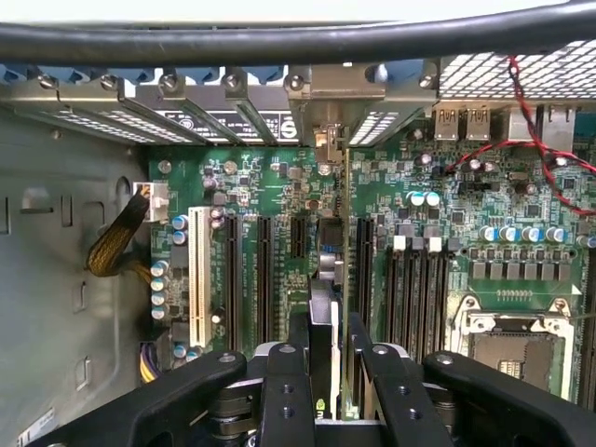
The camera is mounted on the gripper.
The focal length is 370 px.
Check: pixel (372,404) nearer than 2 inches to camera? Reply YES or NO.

NO

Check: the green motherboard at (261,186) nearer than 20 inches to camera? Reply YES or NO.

YES

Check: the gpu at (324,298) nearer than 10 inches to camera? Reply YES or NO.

YES

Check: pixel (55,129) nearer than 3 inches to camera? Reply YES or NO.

NO

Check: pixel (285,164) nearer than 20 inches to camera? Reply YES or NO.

YES

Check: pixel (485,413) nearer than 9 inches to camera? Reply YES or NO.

YES

